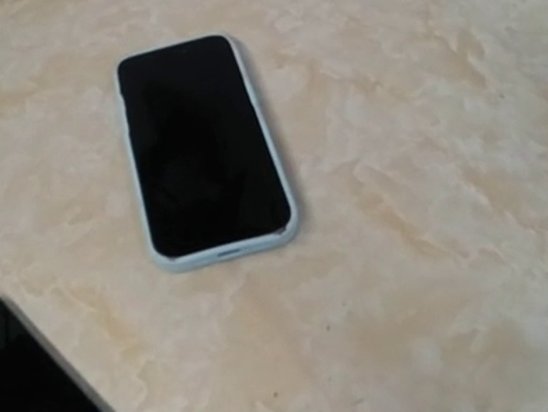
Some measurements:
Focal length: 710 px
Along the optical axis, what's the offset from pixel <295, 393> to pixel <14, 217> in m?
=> 0.06
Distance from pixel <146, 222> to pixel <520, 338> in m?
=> 0.19
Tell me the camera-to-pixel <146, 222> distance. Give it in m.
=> 0.35
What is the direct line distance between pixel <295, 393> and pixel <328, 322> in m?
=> 0.04
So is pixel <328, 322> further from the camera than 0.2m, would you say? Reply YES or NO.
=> YES
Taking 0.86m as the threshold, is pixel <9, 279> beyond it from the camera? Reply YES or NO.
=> NO
